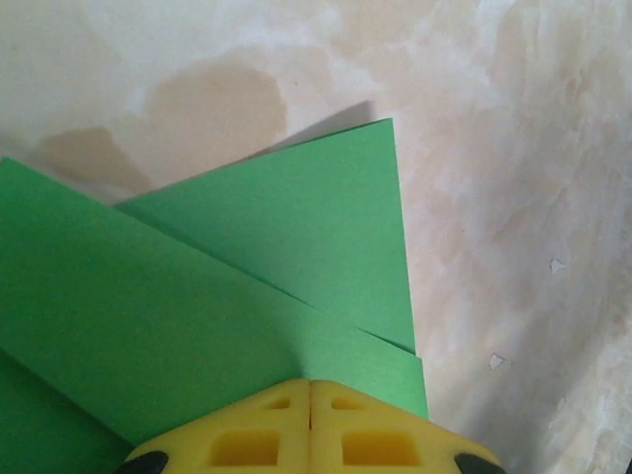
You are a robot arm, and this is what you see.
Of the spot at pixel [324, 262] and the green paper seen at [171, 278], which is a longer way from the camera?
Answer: the spot at pixel [324, 262]
